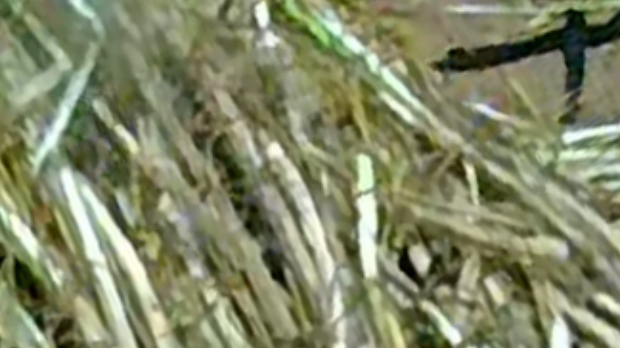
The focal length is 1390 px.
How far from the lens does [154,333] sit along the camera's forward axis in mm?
487

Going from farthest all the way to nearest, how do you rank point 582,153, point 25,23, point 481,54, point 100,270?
point 481,54 → point 582,153 → point 25,23 → point 100,270

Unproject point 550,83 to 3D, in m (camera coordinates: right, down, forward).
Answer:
(0.196, -0.074, 1.125)

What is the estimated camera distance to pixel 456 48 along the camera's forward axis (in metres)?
1.157

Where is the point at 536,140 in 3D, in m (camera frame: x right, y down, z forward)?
(0.172, -0.025, 1.044)

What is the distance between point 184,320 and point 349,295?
0.201 ft

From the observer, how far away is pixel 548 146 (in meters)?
1.044

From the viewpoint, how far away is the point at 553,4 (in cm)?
120.5

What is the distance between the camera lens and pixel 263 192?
49.6cm

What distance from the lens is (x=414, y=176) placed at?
1.764 feet

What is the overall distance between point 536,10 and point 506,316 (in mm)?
748

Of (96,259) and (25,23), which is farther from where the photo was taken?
(25,23)

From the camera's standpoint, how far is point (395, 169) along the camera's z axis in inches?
21.26

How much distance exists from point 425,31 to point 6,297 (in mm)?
720

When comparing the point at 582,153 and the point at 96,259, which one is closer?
the point at 96,259

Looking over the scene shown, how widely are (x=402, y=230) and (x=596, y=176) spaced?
50.5cm

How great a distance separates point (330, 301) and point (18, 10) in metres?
0.191

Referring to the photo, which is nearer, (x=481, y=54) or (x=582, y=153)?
(x=582, y=153)

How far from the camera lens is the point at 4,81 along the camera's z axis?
53.8 cm

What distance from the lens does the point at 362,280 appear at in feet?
1.547

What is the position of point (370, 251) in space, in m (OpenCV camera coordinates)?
(0.021, 0.027, 0.481)

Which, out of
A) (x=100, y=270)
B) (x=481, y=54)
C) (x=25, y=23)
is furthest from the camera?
(x=481, y=54)

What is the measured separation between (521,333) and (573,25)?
29.22 inches
